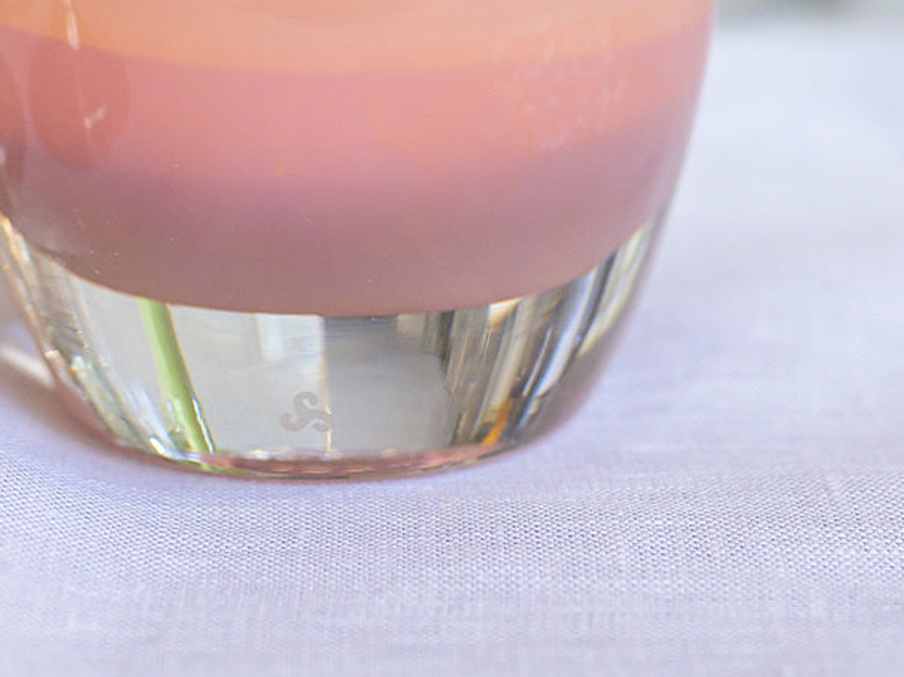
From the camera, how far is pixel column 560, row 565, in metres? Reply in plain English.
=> Pixel column 560, row 565 sits about 0.322 m away.
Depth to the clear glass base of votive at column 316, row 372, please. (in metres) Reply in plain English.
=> 0.329 m or so.
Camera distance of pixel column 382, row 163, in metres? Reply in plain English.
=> Pixel column 382, row 163 sits about 0.321 m away.
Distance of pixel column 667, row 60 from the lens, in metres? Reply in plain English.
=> It's roughly 0.339 m from the lens.
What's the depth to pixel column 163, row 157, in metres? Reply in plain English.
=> 0.321 m.
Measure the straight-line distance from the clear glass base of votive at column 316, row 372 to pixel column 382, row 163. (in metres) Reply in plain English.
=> About 0.022 m apart.
